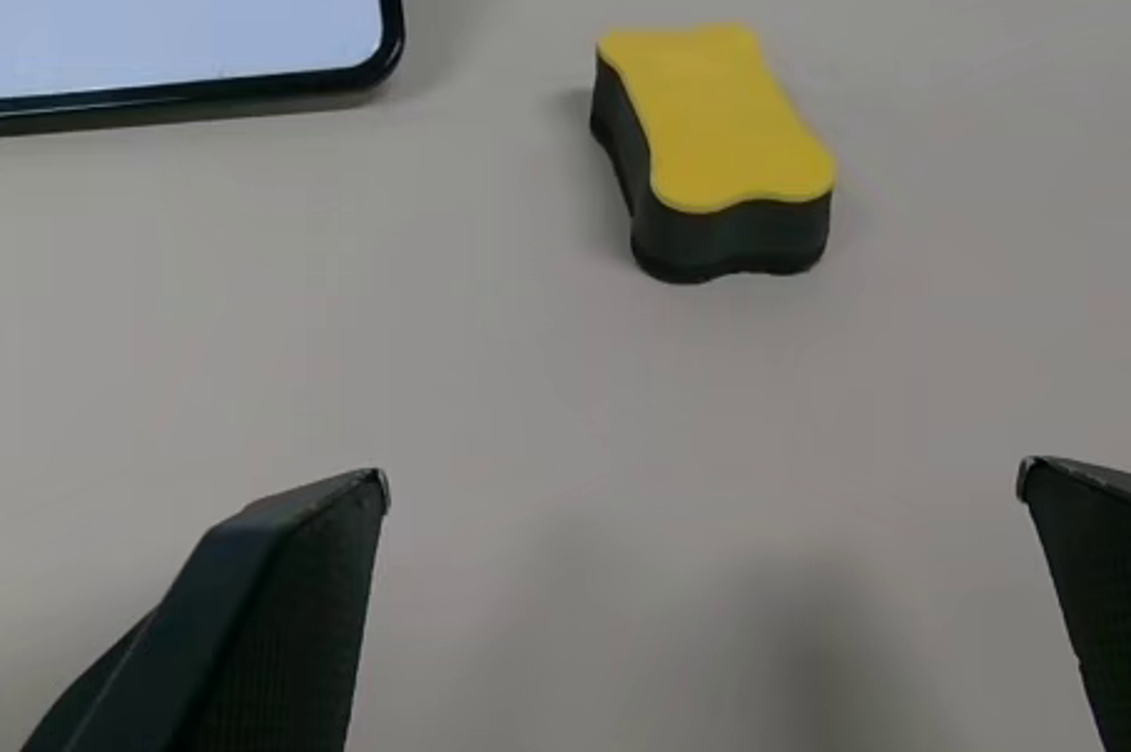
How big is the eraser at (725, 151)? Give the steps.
Actual size: about 4.4 cm
Edge pixels: (611, 158), (822, 146)
Size in the image = sqrt((822 - 611)^2 + (158 - 146)^2) = 211 px
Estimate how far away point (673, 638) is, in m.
0.13
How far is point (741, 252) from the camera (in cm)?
18.4
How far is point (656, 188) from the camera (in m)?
0.18
